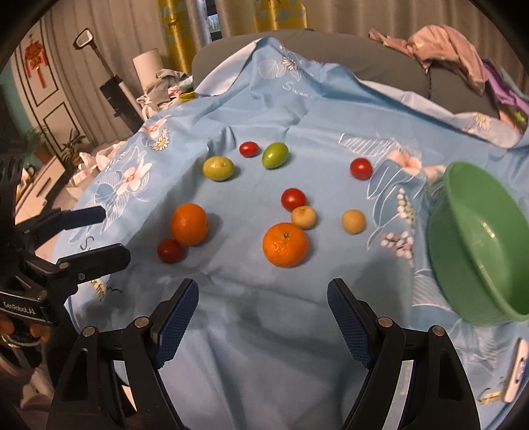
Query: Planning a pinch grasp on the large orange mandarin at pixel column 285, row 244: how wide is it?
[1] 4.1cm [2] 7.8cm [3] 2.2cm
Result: 1
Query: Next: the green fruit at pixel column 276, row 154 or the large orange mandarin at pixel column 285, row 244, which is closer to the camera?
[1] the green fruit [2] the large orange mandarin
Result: 2
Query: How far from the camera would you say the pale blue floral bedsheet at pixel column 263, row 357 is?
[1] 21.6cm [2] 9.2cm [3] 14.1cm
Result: 3
